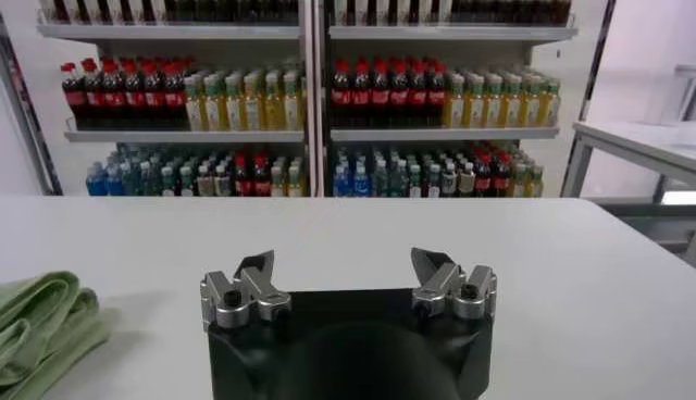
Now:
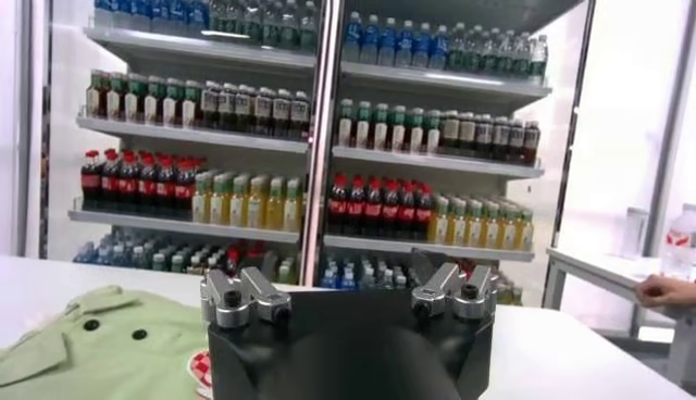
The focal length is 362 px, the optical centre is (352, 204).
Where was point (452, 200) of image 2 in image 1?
[469, 77]
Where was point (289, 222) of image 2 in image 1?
[292, 119]
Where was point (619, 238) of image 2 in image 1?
[659, 101]
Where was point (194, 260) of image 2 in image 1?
[202, 169]
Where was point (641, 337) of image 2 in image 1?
[665, 202]
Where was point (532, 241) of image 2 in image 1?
[557, 115]
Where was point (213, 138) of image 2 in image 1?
[194, 33]
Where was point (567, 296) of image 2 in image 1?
[591, 170]
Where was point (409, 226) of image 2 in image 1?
[421, 111]
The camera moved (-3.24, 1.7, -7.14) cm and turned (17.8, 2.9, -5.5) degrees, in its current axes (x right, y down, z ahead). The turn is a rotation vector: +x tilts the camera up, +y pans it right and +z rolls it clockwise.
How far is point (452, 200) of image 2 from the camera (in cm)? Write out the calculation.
In image 1: (469, 77)
Lens distortion: small
Without the rotation = (469, 77) rotated by (-17.8, -2.9, 5.5) degrees = (449, 205)
Disparity in y = 205 − 200 = 5 px, too small to triangulate
Depth ≈ 151.4 cm
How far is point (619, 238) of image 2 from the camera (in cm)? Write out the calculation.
In image 1: (659, 101)
Lens distortion: small
Without the rotation = (659, 101) rotated by (-17.8, -2.9, 5.5) degrees = (624, 245)
Disparity in y = 245 − 238 = 7 px, too small to triangulate
Depth ≈ 223.1 cm
